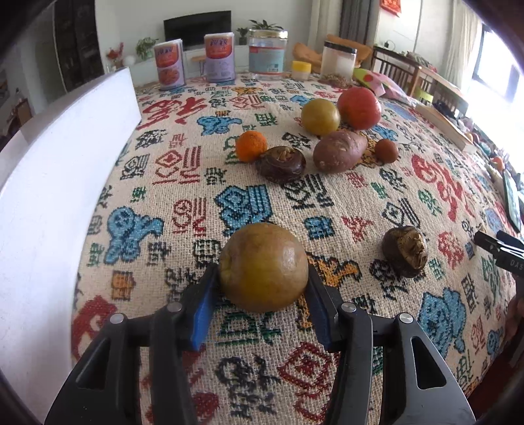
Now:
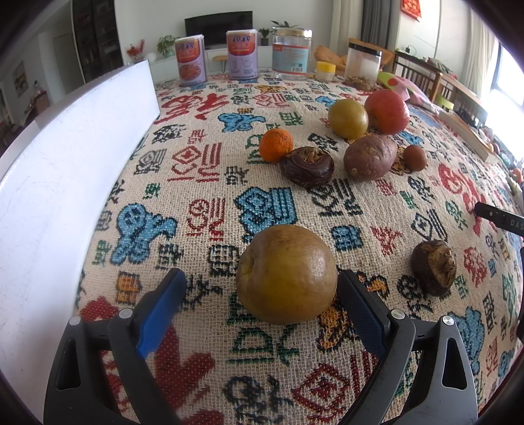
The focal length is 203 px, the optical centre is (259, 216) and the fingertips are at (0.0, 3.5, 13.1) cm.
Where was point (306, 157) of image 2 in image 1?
[278, 156]
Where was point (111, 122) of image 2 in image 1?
[97, 131]
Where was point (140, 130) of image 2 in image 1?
[123, 136]
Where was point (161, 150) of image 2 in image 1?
[144, 155]
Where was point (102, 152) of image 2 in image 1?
[89, 160]
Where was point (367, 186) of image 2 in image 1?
[338, 179]
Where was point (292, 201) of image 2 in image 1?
[267, 197]
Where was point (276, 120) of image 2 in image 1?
[252, 121]
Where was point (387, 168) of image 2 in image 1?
[355, 159]
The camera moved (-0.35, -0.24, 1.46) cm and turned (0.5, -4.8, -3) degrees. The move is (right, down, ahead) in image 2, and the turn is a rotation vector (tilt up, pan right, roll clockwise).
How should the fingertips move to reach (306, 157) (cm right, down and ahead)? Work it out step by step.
In image 1: (278, 156)
Lens distortion: small
Without the rotation = (278, 156) rotated by (-0.5, 4.8, 3) degrees = (298, 159)
Shift in x = 298 − 306 = -8 px, too small to triangulate
Estimated depth ≈ 15.2 cm
Right of the camera ≈ 3.7 cm
Down from the camera ≈ -4.7 cm
From the fingertips = (right, down, depth) − fingertips = (3.7, -4.7, 15.2) − (0.0, 3.5, 13.1) = (3.7, -8.2, 2.1) cm
Would the fingertips close on that exact spot? no
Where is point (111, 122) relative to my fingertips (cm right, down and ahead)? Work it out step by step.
In image 1: (97, 131)
Lens distortion: too large to triangulate
Estimated depth ≈ 15.0 cm
Right of the camera ≈ -15.2 cm
Down from the camera ≈ -9.7 cm
From the fingertips = (right, down, depth) − fingertips = (-15.2, -9.7, 15.0) − (0.0, 3.5, 13.1) = (-15.2, -13.2, 1.9) cm
Would the fingertips close on that exact spot? no
